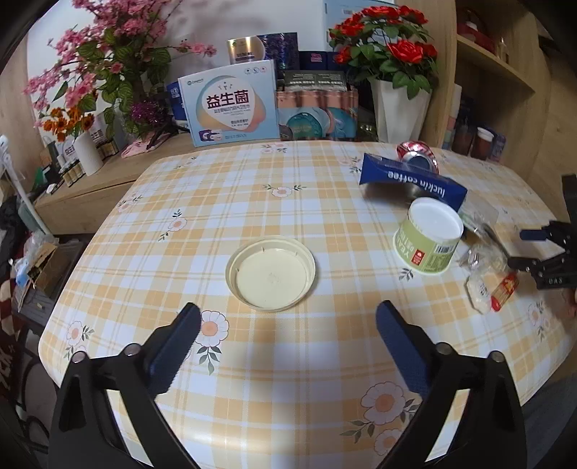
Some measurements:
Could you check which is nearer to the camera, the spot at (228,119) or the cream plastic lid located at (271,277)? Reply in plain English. I'd say the cream plastic lid located at (271,277).
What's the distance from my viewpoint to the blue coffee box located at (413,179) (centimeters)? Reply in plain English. That's 22.4 cm.
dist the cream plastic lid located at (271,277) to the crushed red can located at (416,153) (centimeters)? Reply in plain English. ~32.2 cm
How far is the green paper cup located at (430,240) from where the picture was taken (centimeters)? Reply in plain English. The depth is 19.6 cm.
